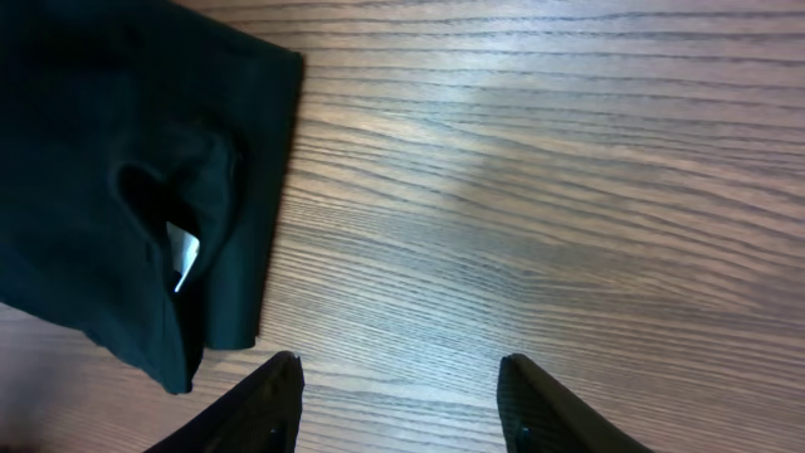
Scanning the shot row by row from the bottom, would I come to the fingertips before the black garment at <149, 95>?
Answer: yes
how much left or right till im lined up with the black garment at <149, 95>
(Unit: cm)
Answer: left: 14.3 cm
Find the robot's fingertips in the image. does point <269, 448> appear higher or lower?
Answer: lower
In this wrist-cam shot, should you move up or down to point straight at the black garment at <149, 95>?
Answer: up
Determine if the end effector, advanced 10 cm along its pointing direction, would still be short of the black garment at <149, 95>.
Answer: yes
